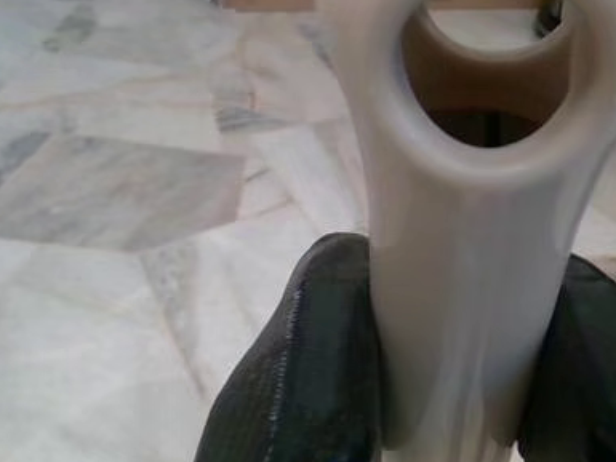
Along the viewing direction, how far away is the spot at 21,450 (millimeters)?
882
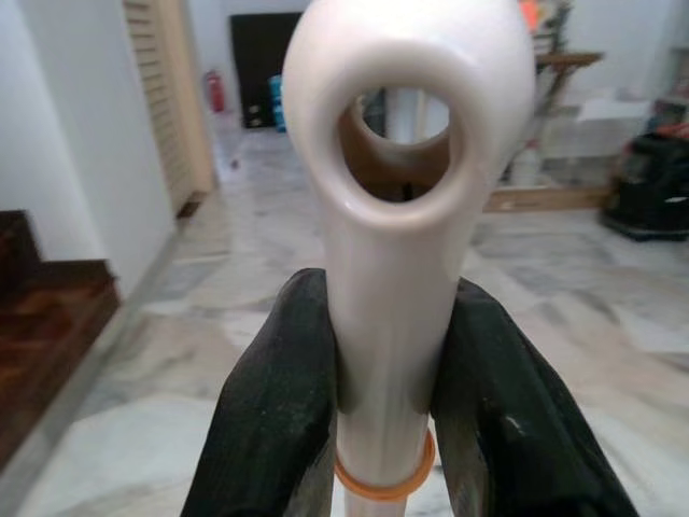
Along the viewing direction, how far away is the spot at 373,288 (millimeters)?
63
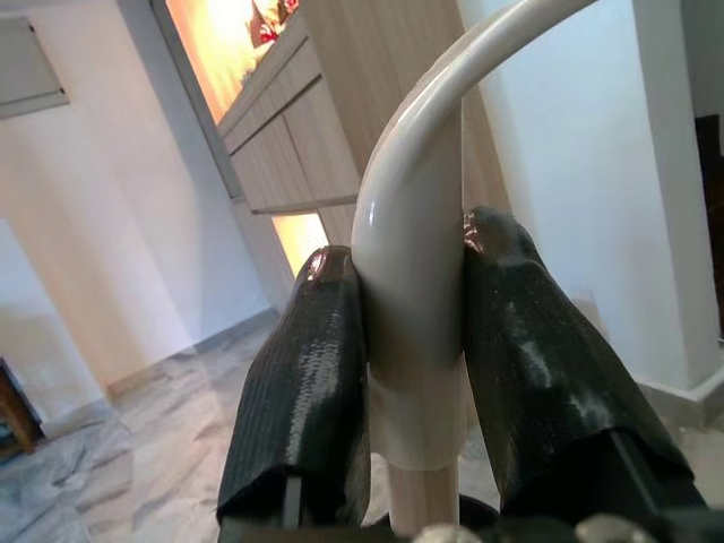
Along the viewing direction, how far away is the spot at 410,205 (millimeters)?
74
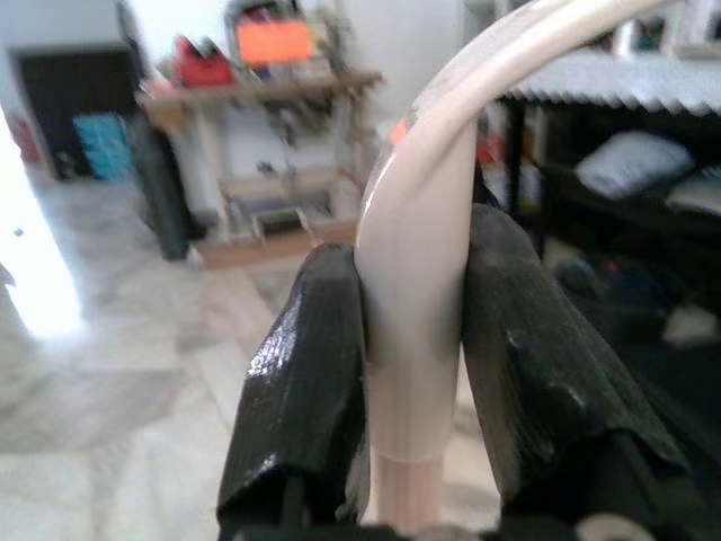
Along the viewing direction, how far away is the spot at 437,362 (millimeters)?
89
